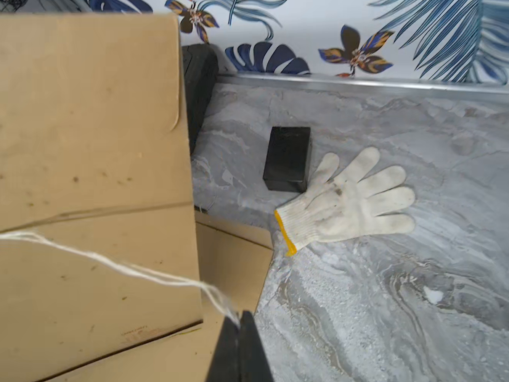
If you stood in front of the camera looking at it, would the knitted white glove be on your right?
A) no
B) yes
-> A) no
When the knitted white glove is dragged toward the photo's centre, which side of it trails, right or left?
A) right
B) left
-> A) right
